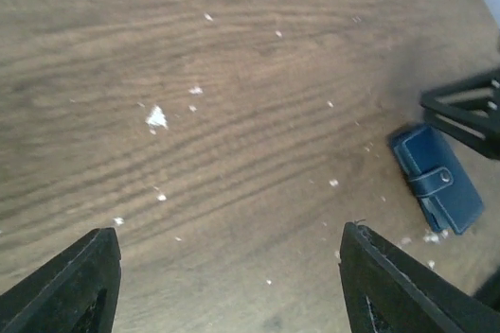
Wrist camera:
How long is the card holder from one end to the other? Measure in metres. 0.11
